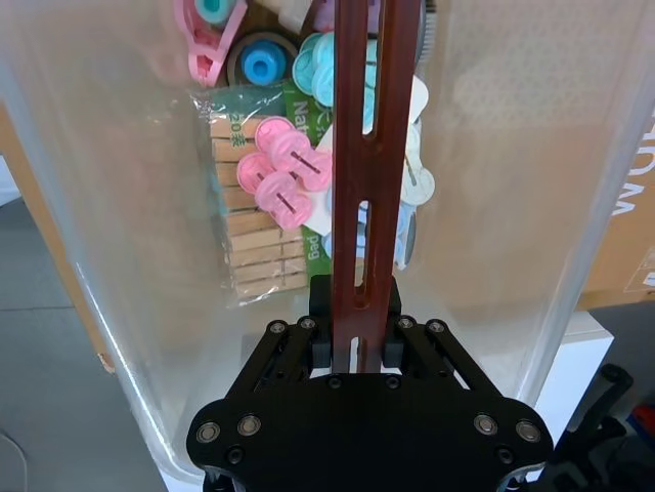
The camera's distance to point (78, 308) comes out to 0.350 meters.
Given point (483, 441) and point (31, 384), the farther one from the lens is point (31, 384).
The depth of point (462, 441) is 0.105 meters.
